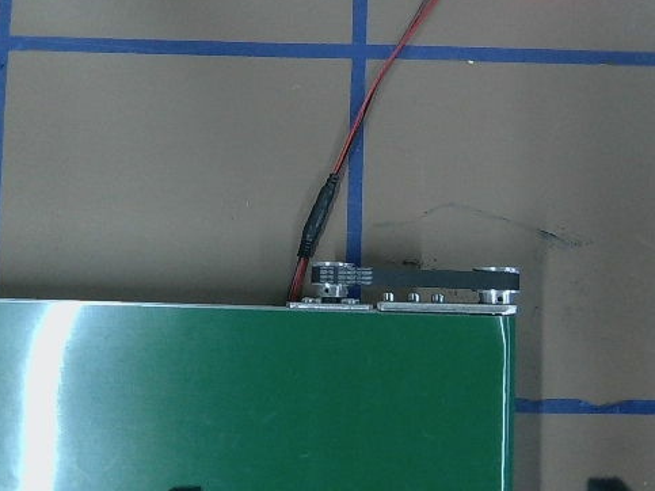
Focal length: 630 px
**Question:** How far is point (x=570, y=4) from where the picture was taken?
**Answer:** Approximately 43.6 cm.

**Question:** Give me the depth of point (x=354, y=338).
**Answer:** Approximately 35.8 cm.

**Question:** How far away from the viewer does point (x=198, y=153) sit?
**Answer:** Approximately 42.9 cm.

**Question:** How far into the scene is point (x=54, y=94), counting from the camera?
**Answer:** Approximately 43.2 cm.

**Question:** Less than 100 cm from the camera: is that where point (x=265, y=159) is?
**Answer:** Yes.

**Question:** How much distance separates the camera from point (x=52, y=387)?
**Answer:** Approximately 36.1 cm.

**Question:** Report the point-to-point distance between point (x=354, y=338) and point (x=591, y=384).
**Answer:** Approximately 17.9 cm.

